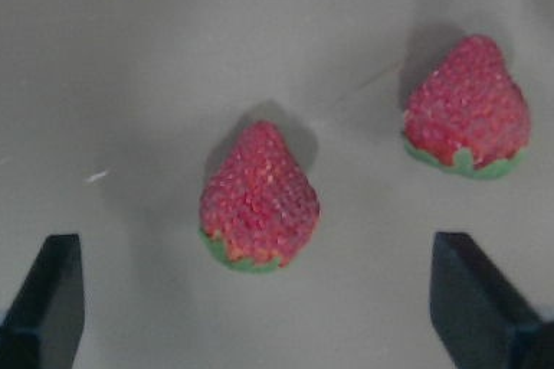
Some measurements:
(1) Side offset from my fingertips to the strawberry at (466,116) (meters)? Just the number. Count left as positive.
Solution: -0.051
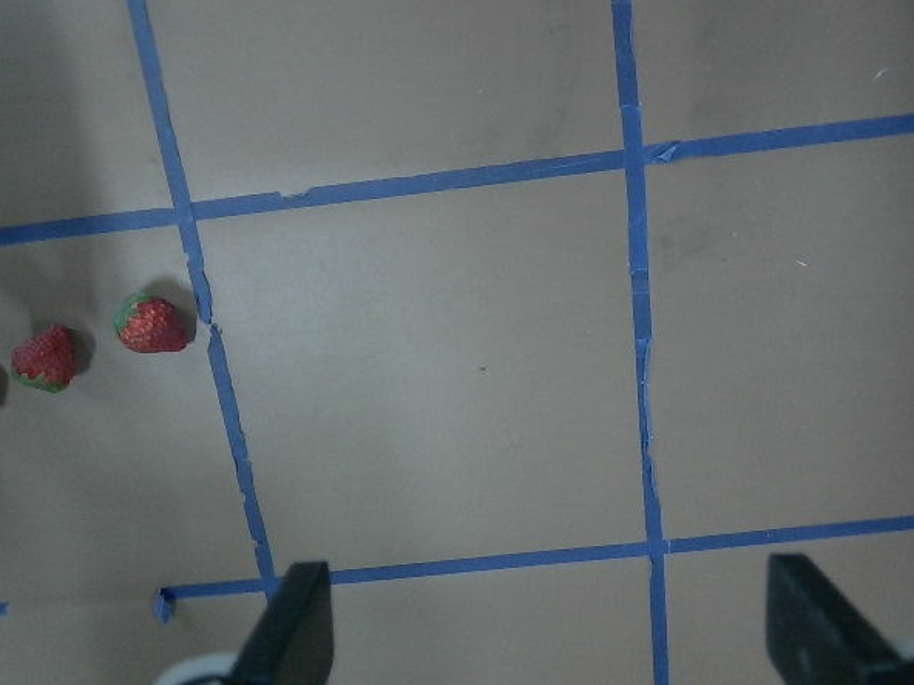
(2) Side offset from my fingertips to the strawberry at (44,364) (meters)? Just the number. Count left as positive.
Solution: +0.253
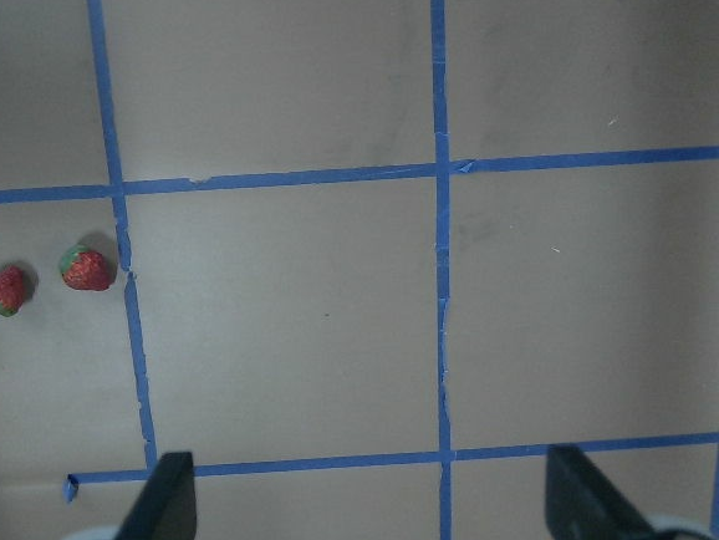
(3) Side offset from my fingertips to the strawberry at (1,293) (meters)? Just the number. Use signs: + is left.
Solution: +0.245
